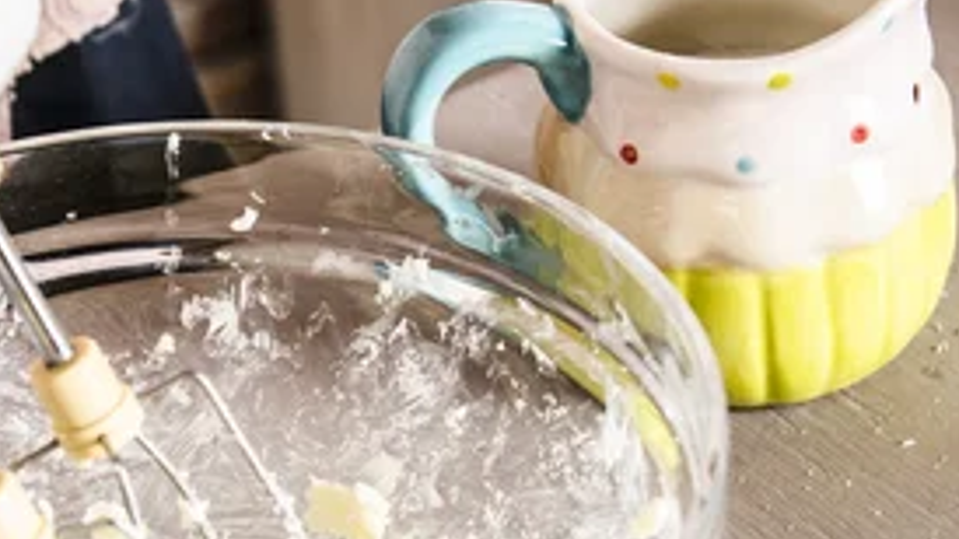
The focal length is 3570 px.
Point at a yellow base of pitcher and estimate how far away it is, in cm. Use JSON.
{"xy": [824, 313], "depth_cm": 79.9}
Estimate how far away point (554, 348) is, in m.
0.79
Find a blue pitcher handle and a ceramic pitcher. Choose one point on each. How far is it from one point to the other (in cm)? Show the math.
Blue pitcher handle: at (456, 61), depth ≈ 80.9 cm
Ceramic pitcher: at (747, 106), depth ≈ 78.2 cm
Offset across the image ≈ 6.3 cm
Depth offset = 80.9 - 78.2 = 2.7 cm
Distance = sqrt(offset across the image^2 + depth offset^2) = sqrt(6.3^2 + 2.7^2) = 6.9 cm
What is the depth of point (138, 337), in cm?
82.7
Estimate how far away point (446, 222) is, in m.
0.80
